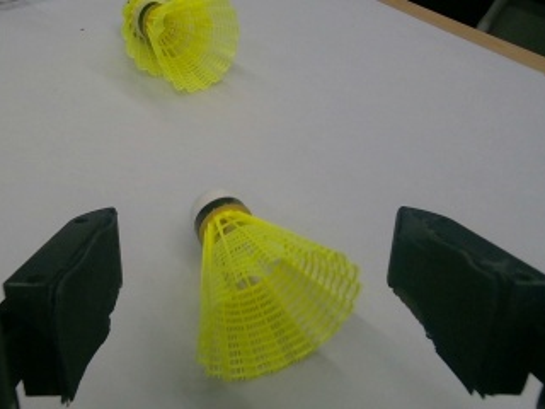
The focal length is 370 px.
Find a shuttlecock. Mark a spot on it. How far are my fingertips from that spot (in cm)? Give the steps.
Where the fingertips would meet: pixel (251, 226), depth ≈ 11.2 cm
Shuttlecock: pixel (179, 31), depth ≈ 26.4 cm
Forward = object depth − fingertip depth = 26.4 − 11.2 = 15.2 cm
Right of the fingertips ≈ -3.9 cm
Down from the fingertips ≈ -13.0 cm
Distance = √(forward² + right² + down²) = √(15.2² + (-3.9)² + (-13.0)²) = 20.4 cm
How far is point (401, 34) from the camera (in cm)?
35.7
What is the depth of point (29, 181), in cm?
19.7
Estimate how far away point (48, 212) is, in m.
0.186
